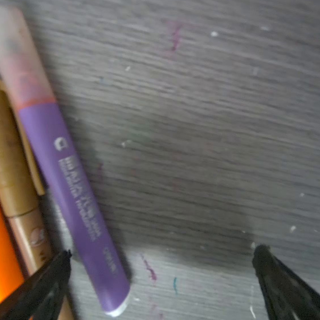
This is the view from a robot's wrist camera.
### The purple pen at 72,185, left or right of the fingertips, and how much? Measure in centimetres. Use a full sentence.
Seen from the wrist camera, the purple pen at 72,185 is offset from the fingertips by 4.1 cm to the left.

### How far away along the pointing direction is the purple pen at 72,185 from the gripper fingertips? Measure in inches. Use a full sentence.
Looking down the gripper's axis, the fingertips are behind the purple pen at 72,185 by 0.4 in.

